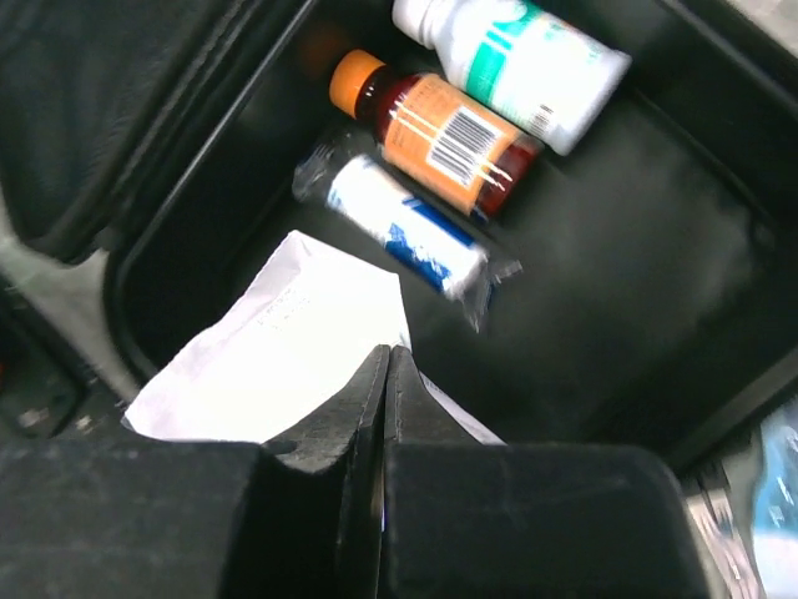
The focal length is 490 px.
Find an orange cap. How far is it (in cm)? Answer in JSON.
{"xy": [353, 71], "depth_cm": 22.4}
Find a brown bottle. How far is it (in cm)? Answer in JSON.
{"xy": [458, 149], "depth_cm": 20.7}
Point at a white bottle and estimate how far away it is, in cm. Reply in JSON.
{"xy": [511, 55], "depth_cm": 19.8}
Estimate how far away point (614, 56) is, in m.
0.19
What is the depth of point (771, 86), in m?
0.15
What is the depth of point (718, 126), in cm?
19.2
